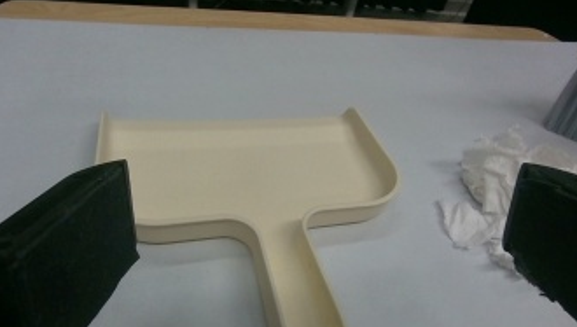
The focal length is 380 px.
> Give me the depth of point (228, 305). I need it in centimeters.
17.3
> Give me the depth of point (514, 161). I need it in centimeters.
25.6
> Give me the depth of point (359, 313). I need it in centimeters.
18.1
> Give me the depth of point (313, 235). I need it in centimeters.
21.1
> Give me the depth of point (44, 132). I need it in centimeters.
23.3
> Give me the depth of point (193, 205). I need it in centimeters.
21.0
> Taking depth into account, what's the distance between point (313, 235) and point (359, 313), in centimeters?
4.8
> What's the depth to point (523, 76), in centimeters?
43.7
